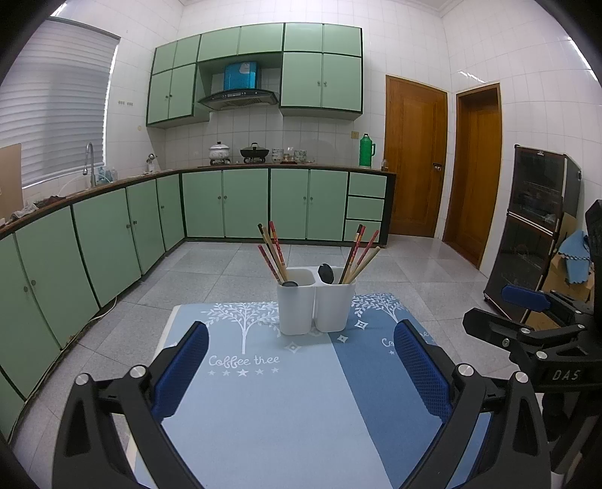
Does the blue worktop located at (x=286, y=414) fall at a range of less than 0.18 m from the camera? Answer yes or no.
No
Any black spoon in view? Answer yes or no.
Yes
Work out how far the point at (x=373, y=187) is from the camera's viewpoint.
About 2.06 m
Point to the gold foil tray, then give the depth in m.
I don't see a gold foil tray.
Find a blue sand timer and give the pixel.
I can't tell, because I don't see any blue sand timer.
At which pixel can you see the white two-compartment holder, and how far away, in m?
(x=316, y=307), 0.45 m
